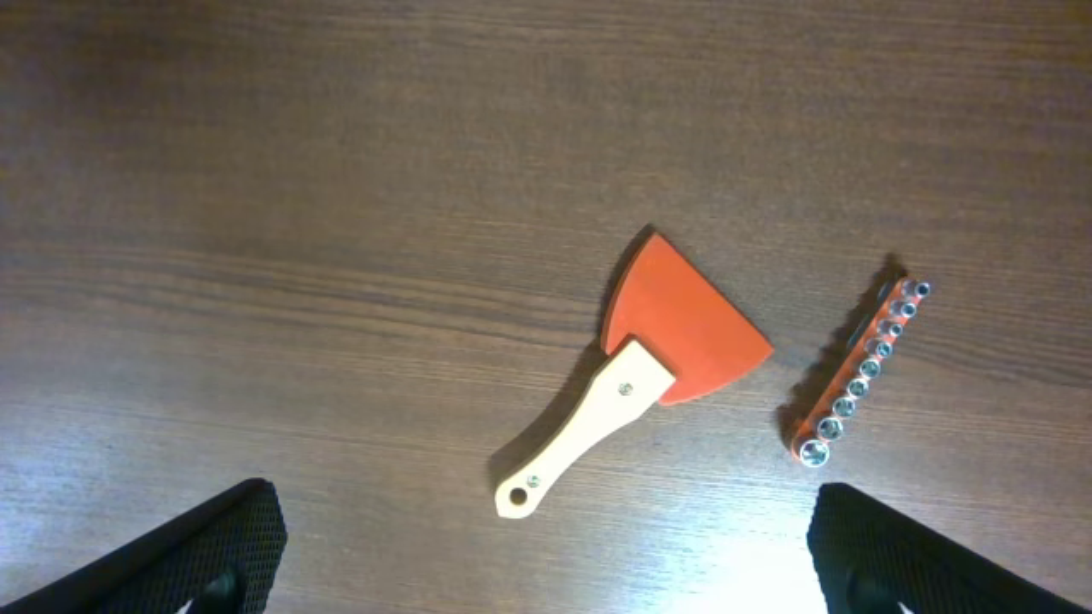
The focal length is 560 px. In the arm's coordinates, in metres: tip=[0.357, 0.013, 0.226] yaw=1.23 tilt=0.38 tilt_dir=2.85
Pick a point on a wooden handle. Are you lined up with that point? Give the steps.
Wooden handle: pixel (632, 382)
Going straight down, the gripper lands at: (550, 343)
Gap right in the image ≈ 0.046 m
Gap up in the image ≈ -0.020 m
Image right, in the arm's axes = (cos(yaw), sin(yaw)) = (cos(1.23), sin(1.23)) = (0.334, 0.942)
Image up, in the arm's axes = (-sin(yaw), cos(yaw)) = (-0.942, 0.334)
Move = gap right · image right + gap up · image up = 0.046 · (0.334, 0.942) + (-0.020) · (-0.942, 0.334) = (0.034, 0.037) m
Goal = tip + move = (0.357, 0.013) + (0.034, 0.037) = (0.391, 0.050) m
Length of the move = √(0.034² + 0.037²) = 0.050 m
Lined up (within 0.02 m)? 0.050 ≥ 0.02, so no
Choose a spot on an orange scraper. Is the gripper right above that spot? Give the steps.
Orange scraper: pixel (685, 343)
Going straight down, the gripper lands at: (550, 343)
Gap right in the image ≈ 0.077 m
Gap up in the image ≈ 0.002 m
Image right, in the arm's axes = (cos(yaw), sin(yaw)) = (cos(1.23), sin(1.23)) = (0.334, 0.942)
Image up, in the arm's axes = (-sin(yaw), cos(yaw)) = (-0.942, 0.334)
Move = gap right · image right + gap up · image up = 0.077 · (0.334, 0.942) + 0.002 · (-0.942, 0.334) = (0.024, 0.073) m
Goal = tip + move = (0.357, 0.013) + (0.024, 0.073) = (0.381, 0.086) m
Length of the move = √(0.024² + 0.073²) = 0.077 m
Lined up (within 0.02 m)? 0.077 ≥ 0.02, so no
